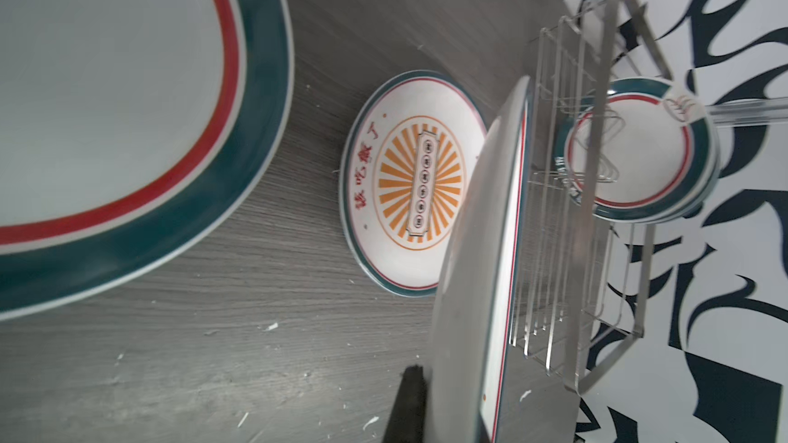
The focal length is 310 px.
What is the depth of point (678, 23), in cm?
49.2
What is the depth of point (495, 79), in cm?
35.3
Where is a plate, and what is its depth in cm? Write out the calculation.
Location: (416, 138)
Edge pixels: (371, 277), (437, 73)
Apparent size = √((437 − 371)² + (277 − 73)²) = 214 px
Physical size ≈ 16.5 cm
Depth = focal length × physical size ÷ apparent size = 310 × 16.5 ÷ 214 = 23.9 cm
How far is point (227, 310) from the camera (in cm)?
18.9
